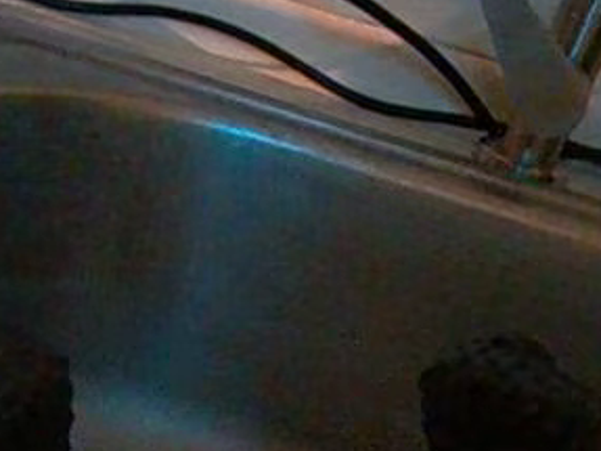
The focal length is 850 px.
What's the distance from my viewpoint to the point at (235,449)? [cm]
40.0cm

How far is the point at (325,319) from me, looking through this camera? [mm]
381mm

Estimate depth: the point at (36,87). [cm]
33.1cm

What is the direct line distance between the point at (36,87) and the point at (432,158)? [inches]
6.9in

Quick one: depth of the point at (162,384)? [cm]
39.3cm

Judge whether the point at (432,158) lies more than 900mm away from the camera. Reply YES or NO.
NO

